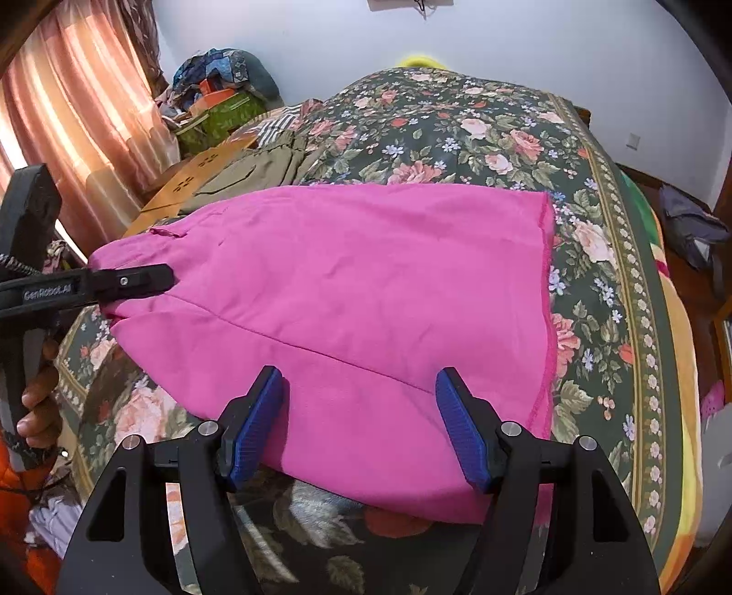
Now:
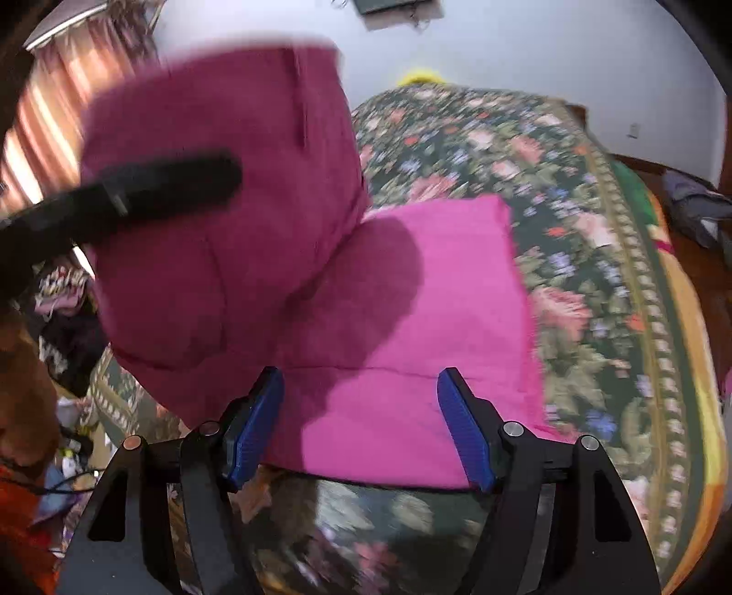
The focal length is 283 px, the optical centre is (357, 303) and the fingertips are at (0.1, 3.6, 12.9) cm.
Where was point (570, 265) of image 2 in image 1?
[560, 282]
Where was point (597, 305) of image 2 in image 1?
[586, 333]
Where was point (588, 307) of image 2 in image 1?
[576, 337]
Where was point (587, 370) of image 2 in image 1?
[568, 412]
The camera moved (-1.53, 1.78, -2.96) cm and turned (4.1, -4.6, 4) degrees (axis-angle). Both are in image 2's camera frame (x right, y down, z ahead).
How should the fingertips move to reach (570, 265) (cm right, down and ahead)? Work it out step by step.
Match in image 1: (560, 282)
Lens distortion: too large to triangulate
Depth ≈ 20.0 cm
Right of the camera ≈ 19.1 cm
Down from the camera ≈ -3.4 cm
From the fingertips = (right, down, depth) - fingertips = (19.1, -3.4, 20.0) - (0.1, 3.6, 12.9) = (19.0, -7.0, 7.1) cm
Between the fingers? no
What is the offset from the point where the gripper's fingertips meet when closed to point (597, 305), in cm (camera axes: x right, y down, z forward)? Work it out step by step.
Match in image 1: (586, 333)
Lens distortion: too large to triangulate
Depth ≈ 16.6 cm
Right of the camera ≈ 19.2 cm
Down from the camera ≈ 0.1 cm
From the fingertips = (right, down, depth) - fingertips = (19.2, 0.1, 16.6) - (0.1, 3.6, 12.9) = (19.1, -3.5, 3.7) cm
Between the fingers? no
